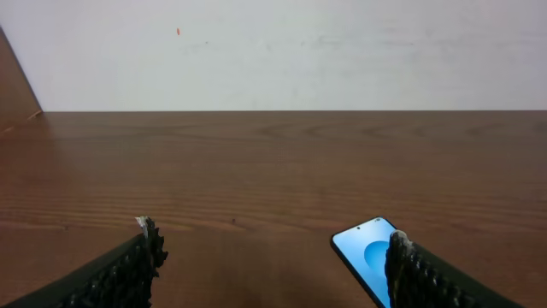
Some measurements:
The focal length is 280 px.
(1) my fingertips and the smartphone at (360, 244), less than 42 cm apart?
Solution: yes
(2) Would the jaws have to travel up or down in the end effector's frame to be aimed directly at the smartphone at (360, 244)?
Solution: down
